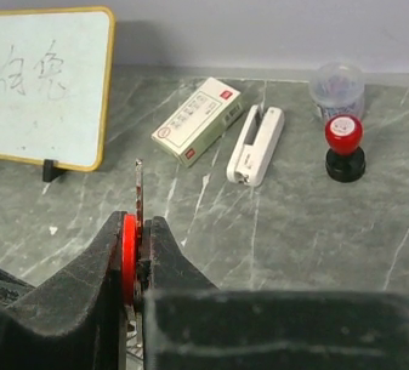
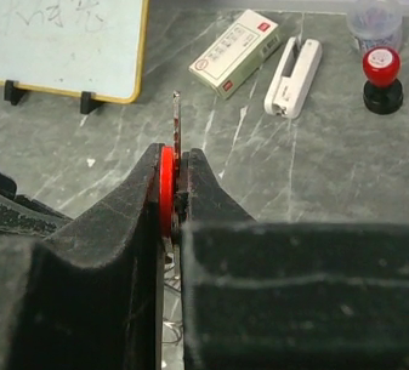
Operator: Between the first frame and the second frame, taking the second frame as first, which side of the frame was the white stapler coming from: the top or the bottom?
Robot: The top.
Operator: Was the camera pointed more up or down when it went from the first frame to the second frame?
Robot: Down.
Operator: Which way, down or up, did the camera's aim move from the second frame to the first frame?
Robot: Up.
